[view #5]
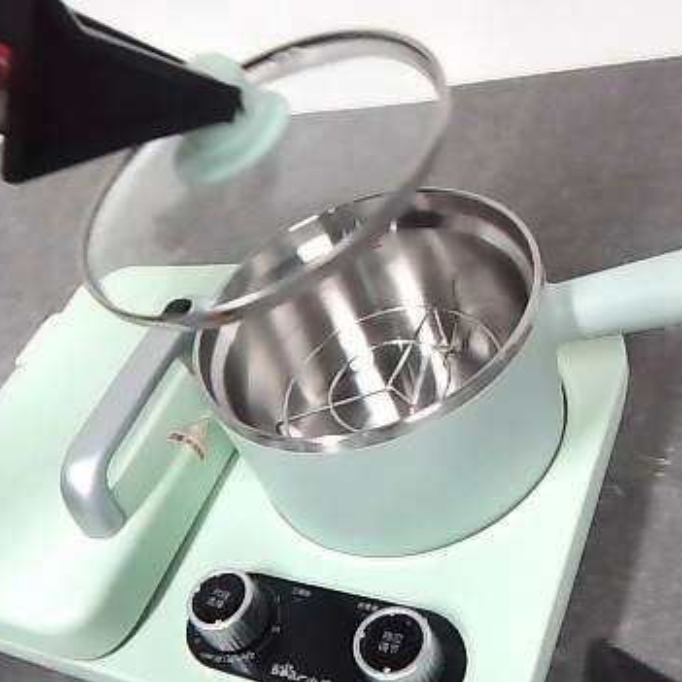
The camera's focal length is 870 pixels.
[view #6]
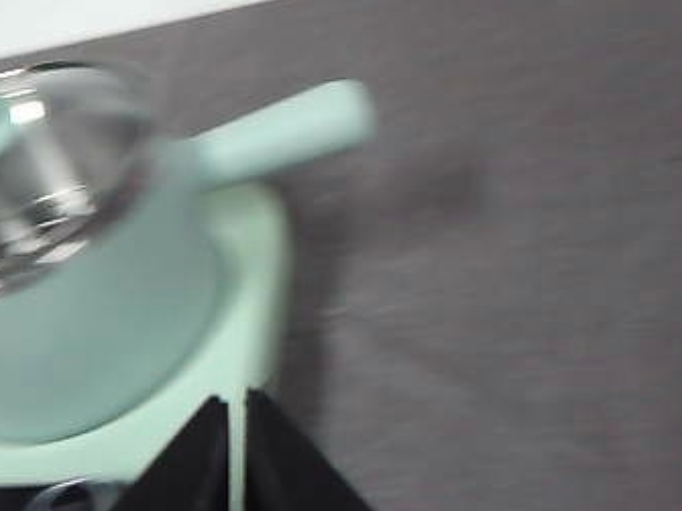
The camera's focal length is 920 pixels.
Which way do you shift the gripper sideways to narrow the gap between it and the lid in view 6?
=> left
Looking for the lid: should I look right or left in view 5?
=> left
